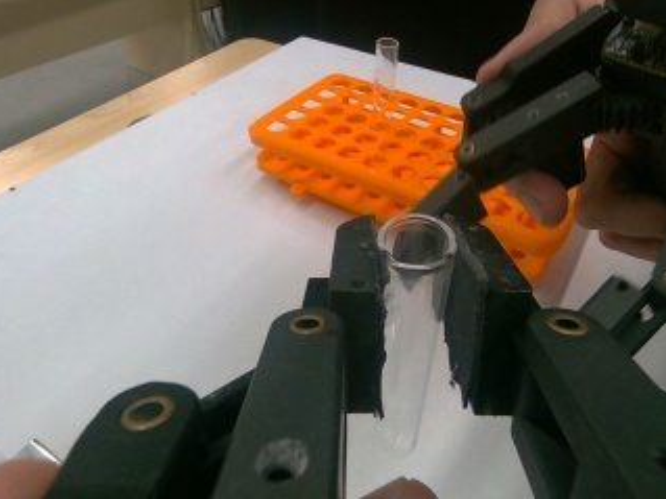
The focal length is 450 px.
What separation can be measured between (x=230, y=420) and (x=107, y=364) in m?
0.230

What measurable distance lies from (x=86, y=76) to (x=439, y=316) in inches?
93.29

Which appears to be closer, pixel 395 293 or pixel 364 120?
pixel 395 293

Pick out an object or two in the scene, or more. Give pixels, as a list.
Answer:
- clear test tube (412, 343)

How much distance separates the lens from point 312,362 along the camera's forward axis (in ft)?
0.215

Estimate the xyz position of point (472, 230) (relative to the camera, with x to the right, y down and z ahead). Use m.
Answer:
(0.031, -0.004, 0.098)

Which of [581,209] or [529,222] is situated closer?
[581,209]

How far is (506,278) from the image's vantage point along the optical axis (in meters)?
0.079

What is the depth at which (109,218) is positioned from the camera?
14.16 inches

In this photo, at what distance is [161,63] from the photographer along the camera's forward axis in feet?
6.390

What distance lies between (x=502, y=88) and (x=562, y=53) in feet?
0.073

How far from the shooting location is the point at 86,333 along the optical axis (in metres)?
0.285

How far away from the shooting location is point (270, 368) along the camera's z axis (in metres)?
0.064

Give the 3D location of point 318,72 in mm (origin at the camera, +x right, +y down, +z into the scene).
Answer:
(-16, -207, 529)

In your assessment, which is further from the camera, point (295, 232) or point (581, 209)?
point (295, 232)

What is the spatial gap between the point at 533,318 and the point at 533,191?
9.5cm

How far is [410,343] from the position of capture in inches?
3.87

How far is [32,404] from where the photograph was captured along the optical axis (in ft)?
0.831
